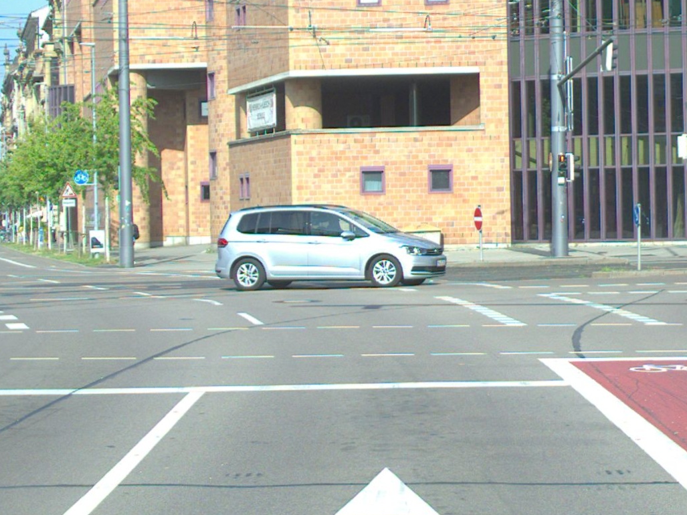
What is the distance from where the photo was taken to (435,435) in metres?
15.0

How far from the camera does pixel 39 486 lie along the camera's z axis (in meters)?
12.4

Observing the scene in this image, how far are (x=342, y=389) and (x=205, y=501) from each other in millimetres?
6902

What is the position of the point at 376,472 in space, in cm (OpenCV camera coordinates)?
(18, 120, 1291)

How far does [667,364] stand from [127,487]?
32.2ft

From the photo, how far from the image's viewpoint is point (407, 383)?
1916cm

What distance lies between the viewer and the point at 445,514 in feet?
36.5

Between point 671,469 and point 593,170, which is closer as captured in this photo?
point 671,469

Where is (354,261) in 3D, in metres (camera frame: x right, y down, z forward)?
(0.20, 0.07, 43.87)

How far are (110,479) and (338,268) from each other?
1235 inches

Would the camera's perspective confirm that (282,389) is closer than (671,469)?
No

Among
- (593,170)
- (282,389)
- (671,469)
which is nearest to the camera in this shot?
(671,469)

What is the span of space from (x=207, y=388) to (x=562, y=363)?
14.1 ft

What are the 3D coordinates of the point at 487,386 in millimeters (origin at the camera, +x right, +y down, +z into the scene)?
(1178, 1048, 18780)

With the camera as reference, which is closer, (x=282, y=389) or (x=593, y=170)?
(x=282, y=389)

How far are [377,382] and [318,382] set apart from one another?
1.81ft

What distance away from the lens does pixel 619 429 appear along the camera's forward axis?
1524cm

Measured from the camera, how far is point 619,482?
12357 millimetres

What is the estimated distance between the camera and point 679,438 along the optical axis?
14615 millimetres

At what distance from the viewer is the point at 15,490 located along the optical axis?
12.3 m

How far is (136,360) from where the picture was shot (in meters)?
22.5

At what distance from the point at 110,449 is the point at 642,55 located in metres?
66.4

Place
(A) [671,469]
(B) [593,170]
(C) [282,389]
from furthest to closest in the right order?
(B) [593,170], (C) [282,389], (A) [671,469]
